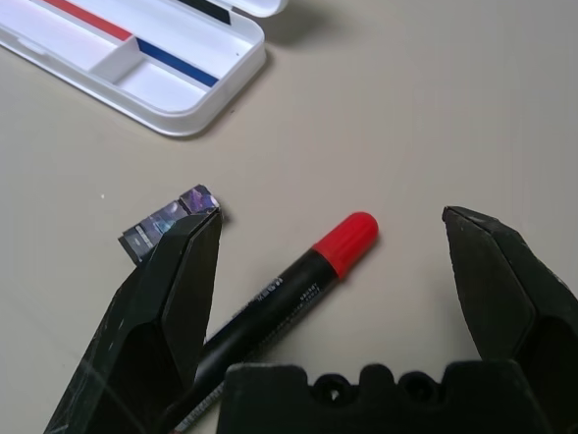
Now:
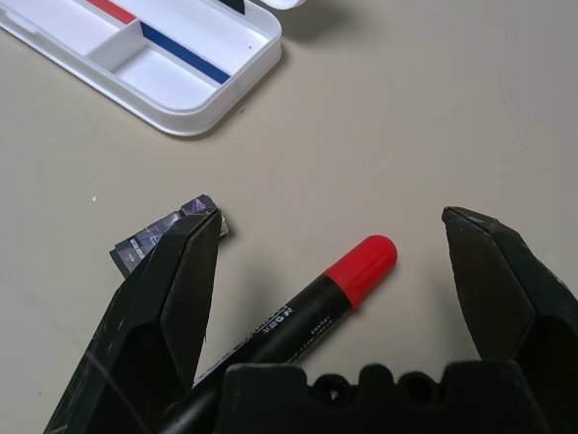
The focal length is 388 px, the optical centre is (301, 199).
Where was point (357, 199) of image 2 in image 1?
[341, 182]
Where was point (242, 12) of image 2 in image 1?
[228, 22]
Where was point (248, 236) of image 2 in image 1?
[241, 219]
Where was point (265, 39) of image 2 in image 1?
[249, 45]
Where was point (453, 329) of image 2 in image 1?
[435, 292]
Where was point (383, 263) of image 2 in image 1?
[366, 235]
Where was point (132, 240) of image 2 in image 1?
[138, 226]
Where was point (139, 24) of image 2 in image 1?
[136, 40]
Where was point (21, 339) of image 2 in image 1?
[42, 319]
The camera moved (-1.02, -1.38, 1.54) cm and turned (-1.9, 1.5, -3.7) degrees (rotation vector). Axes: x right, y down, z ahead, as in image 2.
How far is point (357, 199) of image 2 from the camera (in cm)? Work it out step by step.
Match in image 1: (341, 182)
Lens distortion: small
Without the rotation = (341, 182) rotated by (1.9, -1.5, 3.7) degrees = (332, 171)
Parallax in y = 171 − 199 = -28 px
Pixels from centre = 171 − 199 = -28 px
Depth = (focal length × move down − pixels from centre × move ahead) / parallax = (388 × (-1.38) − (-28) × 1.54) / (-28) = (-535.44 − (-43.12)) / (-28) = -492.32 / (-28) = 17.6 cm
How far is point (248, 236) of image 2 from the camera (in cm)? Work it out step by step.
Match in image 1: (241, 219)
Lens distortion: small
Without the rotation = (241, 219) rotated by (1.9, -1.5, 3.7) degrees = (230, 202)
Parallax in y = 202 − 236 = -34 px
Pixels from centre = 202 − 199 = 3 px
Depth = (focal length × move down − pixels from centre × move ahead) / parallax = (388 × (-1.38) − 3 × 1.54) / (-34) = (-535.44 − 4.62) / (-34) = -540.06 / (-34) = 15.9 cm
